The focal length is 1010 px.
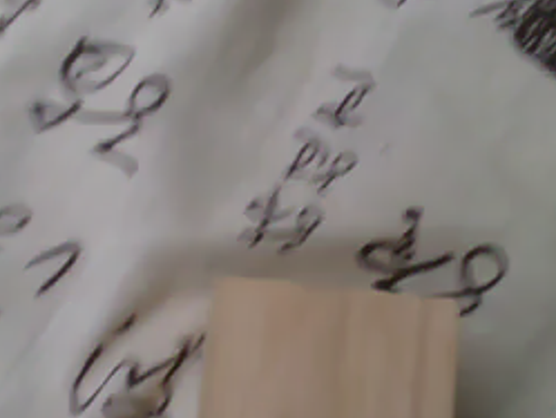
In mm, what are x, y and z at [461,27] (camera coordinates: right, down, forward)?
(55, -54, 307)

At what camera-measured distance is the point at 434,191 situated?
0.299 meters

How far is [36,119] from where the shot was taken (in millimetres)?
291

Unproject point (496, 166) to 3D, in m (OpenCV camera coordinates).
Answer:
(0.065, -0.012, 0.302)

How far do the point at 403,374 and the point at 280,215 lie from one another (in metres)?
0.095

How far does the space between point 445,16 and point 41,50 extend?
120 mm

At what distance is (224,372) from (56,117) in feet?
0.382

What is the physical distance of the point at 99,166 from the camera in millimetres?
291

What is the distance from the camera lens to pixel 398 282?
0.967ft

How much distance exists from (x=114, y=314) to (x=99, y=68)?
0.234 feet

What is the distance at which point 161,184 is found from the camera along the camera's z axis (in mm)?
292

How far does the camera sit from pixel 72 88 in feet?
0.962

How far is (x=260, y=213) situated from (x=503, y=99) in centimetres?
8.1

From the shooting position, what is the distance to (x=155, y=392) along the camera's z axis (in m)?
0.284

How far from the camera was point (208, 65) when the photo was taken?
29.7 centimetres

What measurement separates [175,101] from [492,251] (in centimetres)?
10.3

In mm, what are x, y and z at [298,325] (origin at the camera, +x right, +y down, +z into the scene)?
(4, 24, 210)

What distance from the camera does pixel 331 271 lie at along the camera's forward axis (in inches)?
11.55
